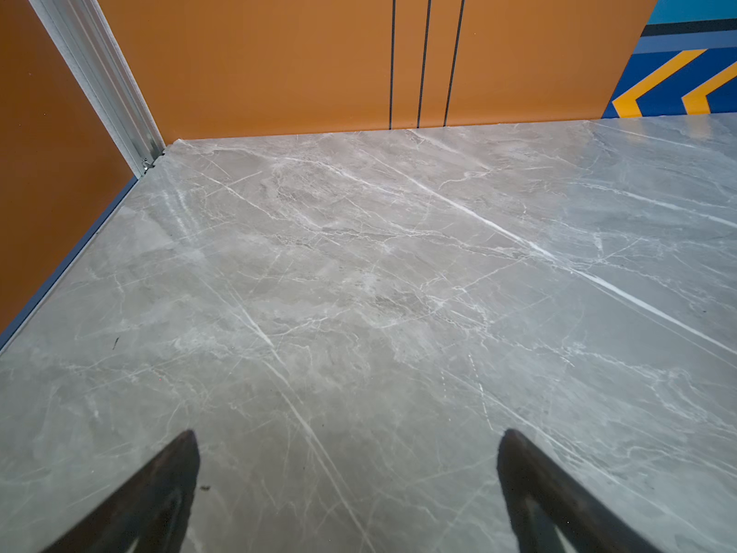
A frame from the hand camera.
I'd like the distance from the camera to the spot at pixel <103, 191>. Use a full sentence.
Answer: The spot at pixel <103, 191> lies at roughly 364 mm from the camera.
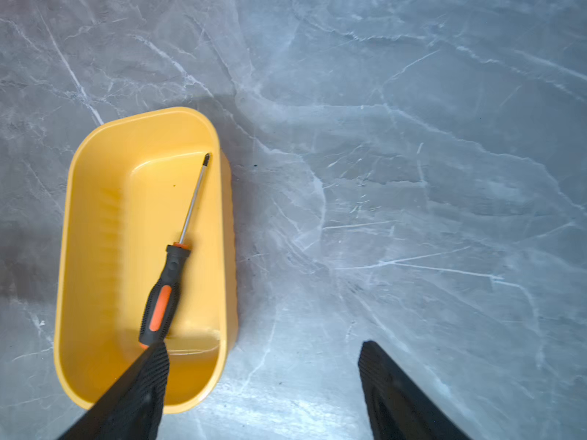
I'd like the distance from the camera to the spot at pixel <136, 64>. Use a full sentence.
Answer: The spot at pixel <136, 64> lies at roughly 320 mm from the camera.
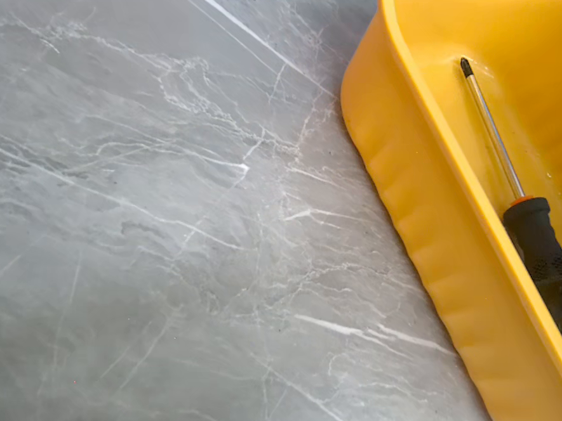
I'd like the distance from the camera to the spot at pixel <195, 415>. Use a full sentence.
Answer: The spot at pixel <195, 415> lies at roughly 155 mm from the camera.
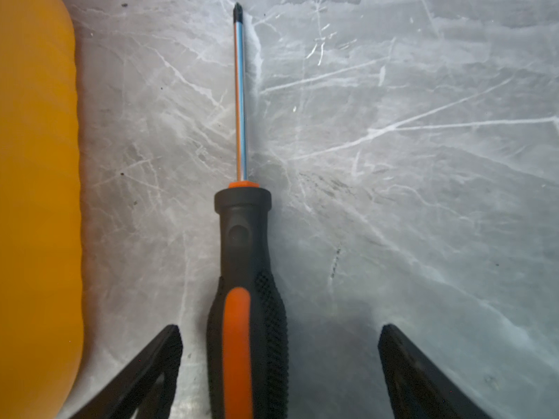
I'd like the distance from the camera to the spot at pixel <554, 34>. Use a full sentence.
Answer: The spot at pixel <554, 34> lies at roughly 117 mm from the camera.
